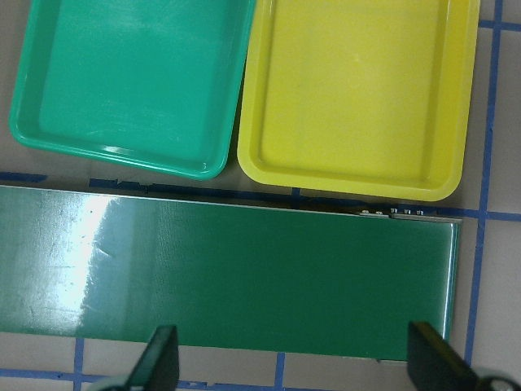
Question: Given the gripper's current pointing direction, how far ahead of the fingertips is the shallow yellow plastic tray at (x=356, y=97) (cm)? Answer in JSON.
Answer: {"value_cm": 31.7}

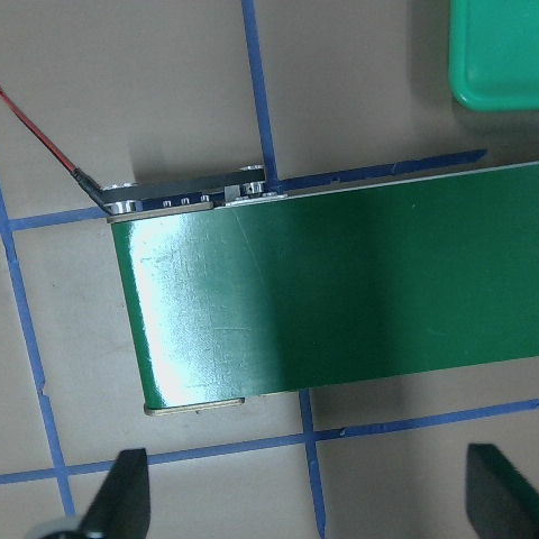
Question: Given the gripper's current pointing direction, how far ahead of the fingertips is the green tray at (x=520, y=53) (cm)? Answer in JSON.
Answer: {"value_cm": 30.1}

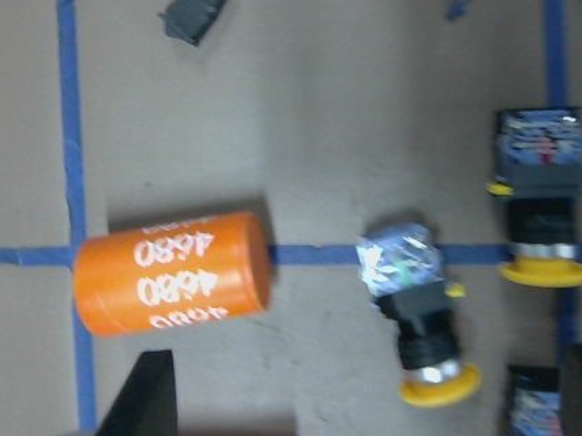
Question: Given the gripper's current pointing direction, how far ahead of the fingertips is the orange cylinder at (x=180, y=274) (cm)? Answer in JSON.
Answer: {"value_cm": 11.3}

